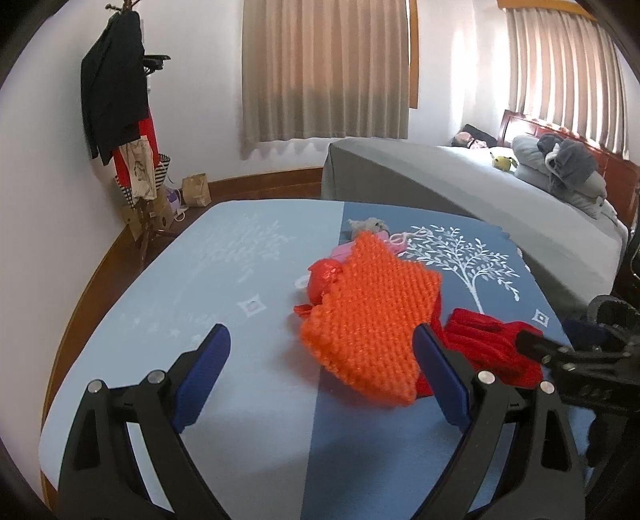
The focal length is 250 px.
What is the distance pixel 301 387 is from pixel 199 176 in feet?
6.65

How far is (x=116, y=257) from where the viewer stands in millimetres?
1105

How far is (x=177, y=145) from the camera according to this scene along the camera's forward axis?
1.58m

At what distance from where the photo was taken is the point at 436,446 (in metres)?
0.12

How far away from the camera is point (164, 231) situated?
1322 millimetres

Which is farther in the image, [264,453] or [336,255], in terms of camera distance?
[336,255]

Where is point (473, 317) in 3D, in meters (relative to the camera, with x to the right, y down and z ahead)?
(0.148, 0.053, 0.204)

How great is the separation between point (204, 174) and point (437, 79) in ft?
8.51

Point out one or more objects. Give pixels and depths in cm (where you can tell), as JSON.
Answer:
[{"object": "coat rack", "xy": [120, 104]}, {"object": "grey-covered bed", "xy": [480, 188], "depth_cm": 78.9}, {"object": "orange knitted cloth", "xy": [372, 316], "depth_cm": 17.9}, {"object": "blue tablecloth", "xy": [248, 400], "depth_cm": 16.1}, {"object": "red glove", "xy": [492, 352], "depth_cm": 16.3}]

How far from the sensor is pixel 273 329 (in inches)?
8.71

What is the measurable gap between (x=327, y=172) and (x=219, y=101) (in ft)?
3.51

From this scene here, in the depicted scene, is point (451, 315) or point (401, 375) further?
point (451, 315)

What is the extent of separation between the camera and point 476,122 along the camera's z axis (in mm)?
2277

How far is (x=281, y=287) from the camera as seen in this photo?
0.27m

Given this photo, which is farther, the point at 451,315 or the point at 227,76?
the point at 227,76

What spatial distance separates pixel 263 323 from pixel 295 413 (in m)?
0.10

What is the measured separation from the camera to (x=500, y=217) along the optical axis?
59.1 cm

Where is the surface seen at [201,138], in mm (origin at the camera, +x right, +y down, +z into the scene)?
(-988, -1011, 1636)
